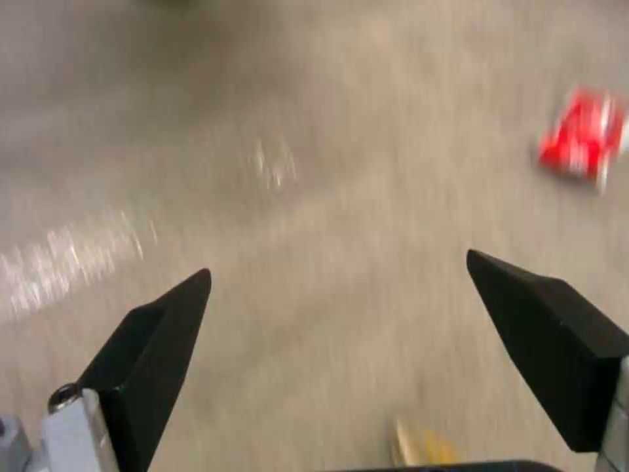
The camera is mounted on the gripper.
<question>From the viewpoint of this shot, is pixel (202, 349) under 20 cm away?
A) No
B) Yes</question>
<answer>A</answer>
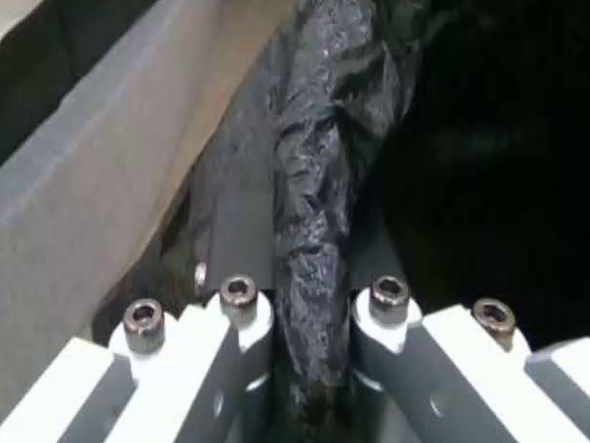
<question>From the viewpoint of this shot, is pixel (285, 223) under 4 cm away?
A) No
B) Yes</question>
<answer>A</answer>
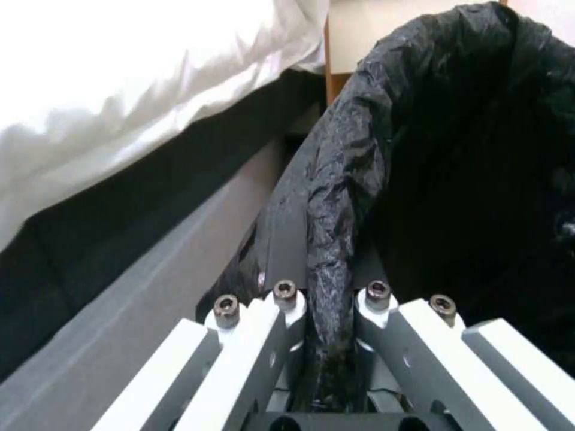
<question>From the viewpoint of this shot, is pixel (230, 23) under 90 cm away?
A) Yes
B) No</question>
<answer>A</answer>
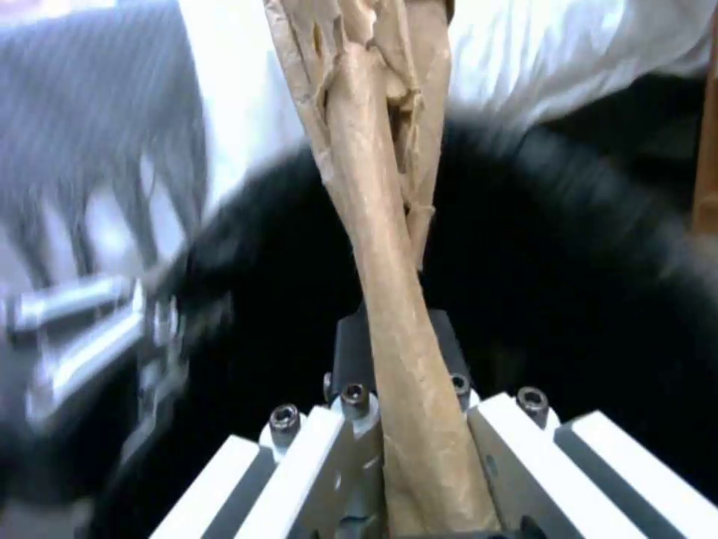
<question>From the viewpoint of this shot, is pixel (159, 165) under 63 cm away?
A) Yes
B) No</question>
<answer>A</answer>
